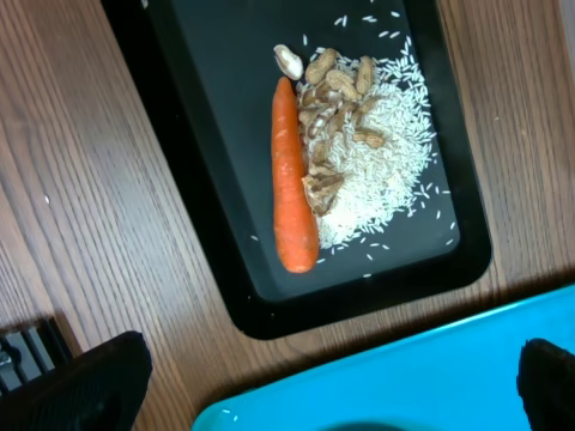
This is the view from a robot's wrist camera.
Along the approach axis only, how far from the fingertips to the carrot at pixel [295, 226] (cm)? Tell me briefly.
About 16.6 cm along the axis.

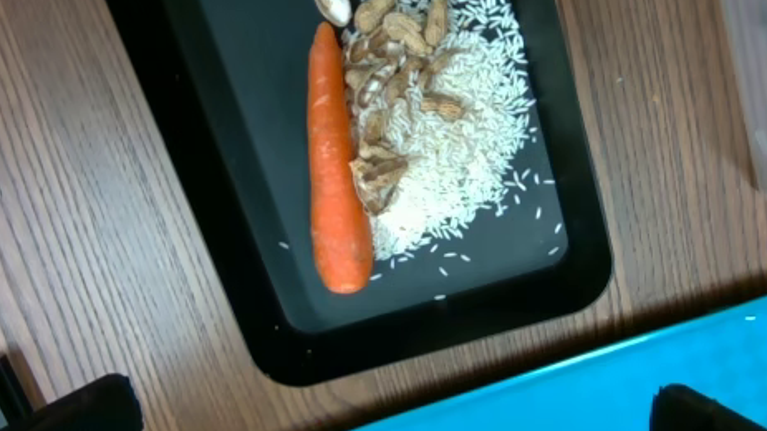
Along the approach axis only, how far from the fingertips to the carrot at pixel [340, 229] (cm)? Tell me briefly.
About 16.6 cm along the axis.

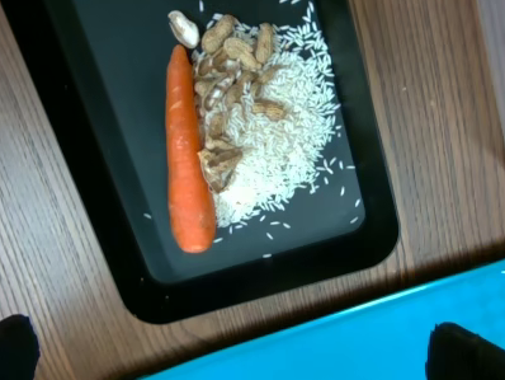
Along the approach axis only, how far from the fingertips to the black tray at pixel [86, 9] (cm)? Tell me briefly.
About 22.1 cm along the axis.

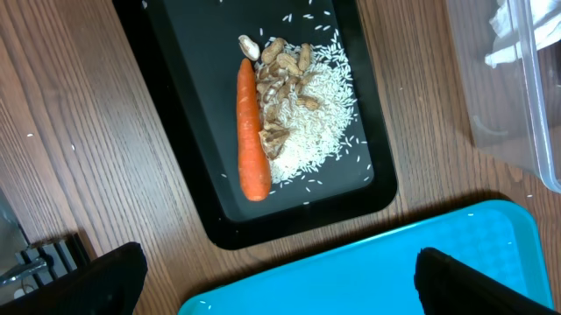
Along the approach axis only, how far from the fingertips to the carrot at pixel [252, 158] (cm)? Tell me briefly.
About 16.9 cm along the axis.

